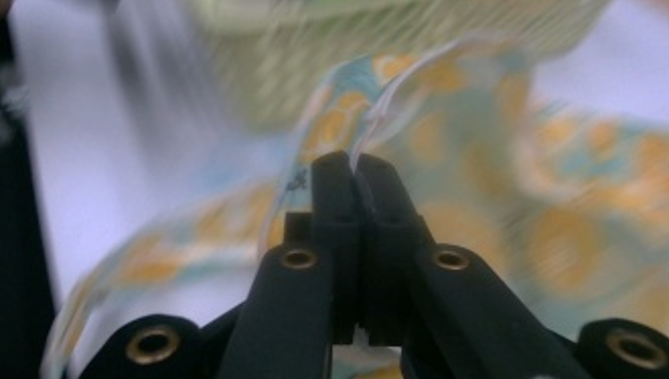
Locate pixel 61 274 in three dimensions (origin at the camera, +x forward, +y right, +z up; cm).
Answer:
(21.0, -13.4, -4.2)

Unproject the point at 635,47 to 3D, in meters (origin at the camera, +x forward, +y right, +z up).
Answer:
(0.381, 0.255, 0.121)

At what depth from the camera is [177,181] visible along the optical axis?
0.248 meters

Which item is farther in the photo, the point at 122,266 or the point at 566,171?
the point at 566,171

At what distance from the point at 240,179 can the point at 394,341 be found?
0.187 metres

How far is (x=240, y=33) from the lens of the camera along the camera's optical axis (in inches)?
7.53

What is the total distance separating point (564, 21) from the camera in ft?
1.005

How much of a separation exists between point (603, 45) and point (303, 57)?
29.7cm

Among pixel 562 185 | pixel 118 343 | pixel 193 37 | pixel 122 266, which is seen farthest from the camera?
pixel 193 37

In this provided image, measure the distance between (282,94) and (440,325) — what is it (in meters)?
0.194

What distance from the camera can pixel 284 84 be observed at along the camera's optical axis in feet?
0.756

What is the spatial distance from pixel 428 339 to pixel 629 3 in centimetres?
48.2

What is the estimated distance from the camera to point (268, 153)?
0.875 feet

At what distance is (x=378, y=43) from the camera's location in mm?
239

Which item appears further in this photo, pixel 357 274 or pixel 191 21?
pixel 191 21

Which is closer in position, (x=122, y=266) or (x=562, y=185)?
(x=122, y=266)

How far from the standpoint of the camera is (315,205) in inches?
3.40

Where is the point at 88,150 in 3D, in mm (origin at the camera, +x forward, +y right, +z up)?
(255, -147, 23)

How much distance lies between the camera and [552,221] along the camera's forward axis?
246mm

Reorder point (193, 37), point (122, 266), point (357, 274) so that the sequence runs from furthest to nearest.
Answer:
point (193, 37) → point (122, 266) → point (357, 274)

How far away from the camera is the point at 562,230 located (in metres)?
0.244

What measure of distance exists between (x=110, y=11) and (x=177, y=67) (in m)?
0.089

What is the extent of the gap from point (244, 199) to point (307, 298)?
176 millimetres
